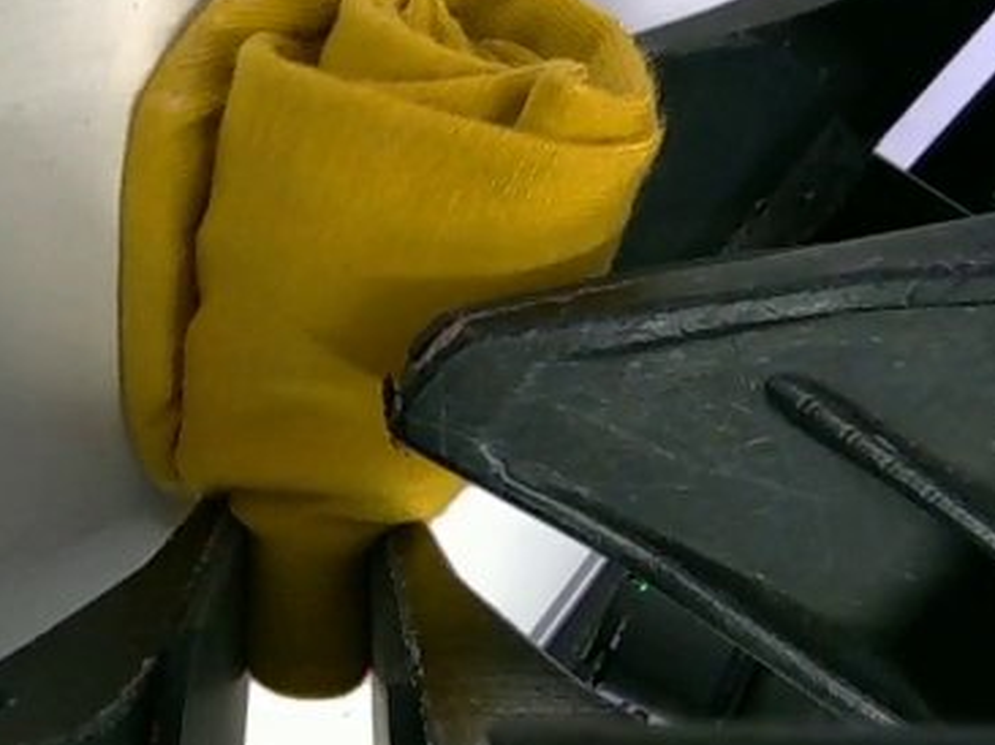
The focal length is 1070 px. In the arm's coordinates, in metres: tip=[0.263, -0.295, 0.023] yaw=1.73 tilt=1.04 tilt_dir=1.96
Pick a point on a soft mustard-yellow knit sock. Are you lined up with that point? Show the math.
Soft mustard-yellow knit sock: at (395, 134)
Going straight down, the gripper lands at: (221, 462)
Error right in the image ≈ -0.002 m
Error up in the image ≈ 0.061 m
Image right, in the arm's axes = (cos(yaw), sin(yaw)) = (cos(1.73), sin(1.73)) = (-0.159, 0.987)
Image up, in the arm's axes = (-sin(yaw), cos(yaw)) = (-0.987, -0.159)
Move = error right * image right + error up * image up = -0.002 * (-0.159, 0.987) + 0.061 * (-0.987, -0.159) = (-0.060, -0.012) m
New position = tip + move = (0.263, -0.295) + (-0.060, -0.012) = (0.203, -0.307) m
Length of the move = sqrt((-0.060)^2 + (-0.012)^2) = 0.061 m
Lined up (within 0.02 m)? 0.061 >= 0.02, so no
